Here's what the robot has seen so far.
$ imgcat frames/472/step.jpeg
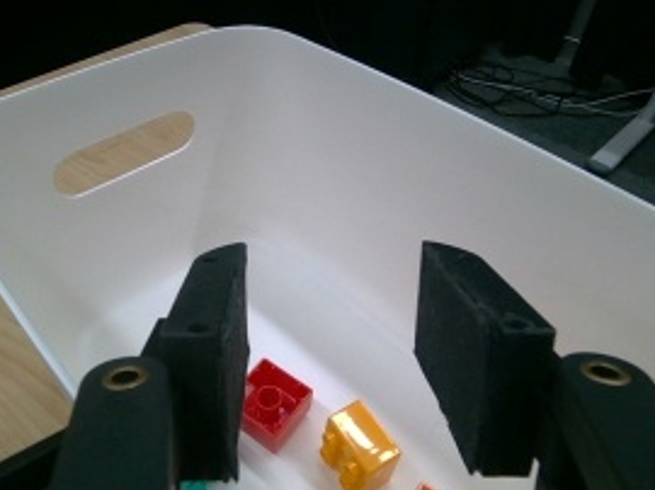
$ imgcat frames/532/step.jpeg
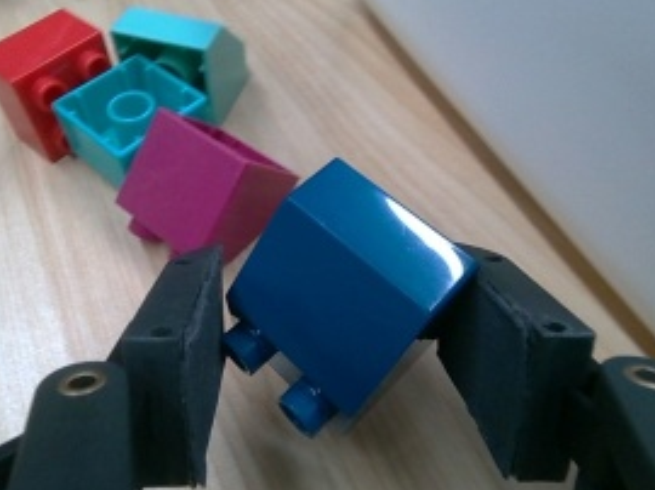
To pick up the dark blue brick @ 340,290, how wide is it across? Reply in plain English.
To fit around the dark blue brick @ 340,290, the fingers should spread 3.1 cm.
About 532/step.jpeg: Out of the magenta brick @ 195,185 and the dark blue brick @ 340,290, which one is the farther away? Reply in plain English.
Comparing how far the magenta brick @ 195,185 and the dark blue brick @ 340,290 are from the camera, the farther is the magenta brick.
